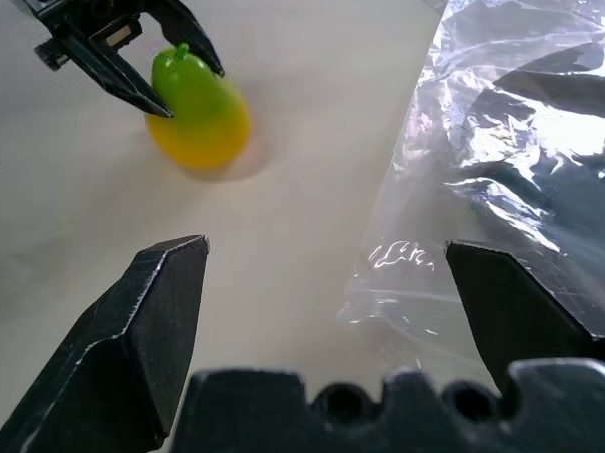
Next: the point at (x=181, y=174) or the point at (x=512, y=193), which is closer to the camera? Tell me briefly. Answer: The point at (x=512, y=193), by the look of it.
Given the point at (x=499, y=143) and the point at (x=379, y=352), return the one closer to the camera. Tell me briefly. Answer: Going with the point at (x=379, y=352).
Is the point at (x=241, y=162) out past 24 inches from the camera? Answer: No
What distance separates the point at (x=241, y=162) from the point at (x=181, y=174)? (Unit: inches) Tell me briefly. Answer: ~1.6 inches
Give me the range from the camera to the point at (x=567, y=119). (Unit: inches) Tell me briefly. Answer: 9.4 inches or so.
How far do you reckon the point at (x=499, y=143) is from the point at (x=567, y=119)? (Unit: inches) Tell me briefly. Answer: Around 1.8 inches, point to point.
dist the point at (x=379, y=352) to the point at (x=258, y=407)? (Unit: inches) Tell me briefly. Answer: Looks like 5.9 inches.
